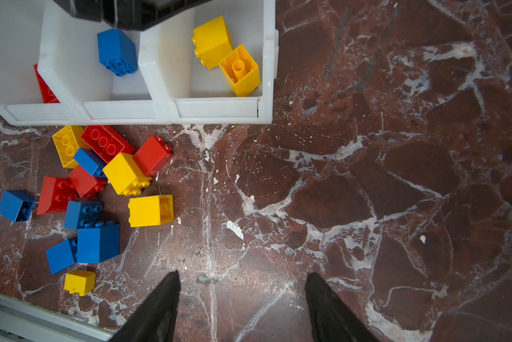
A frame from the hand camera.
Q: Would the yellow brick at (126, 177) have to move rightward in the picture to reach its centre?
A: yes
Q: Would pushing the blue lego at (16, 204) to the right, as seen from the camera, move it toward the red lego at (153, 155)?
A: yes
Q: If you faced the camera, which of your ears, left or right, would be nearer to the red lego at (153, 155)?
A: right
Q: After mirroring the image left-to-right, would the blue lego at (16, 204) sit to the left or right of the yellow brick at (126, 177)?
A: right
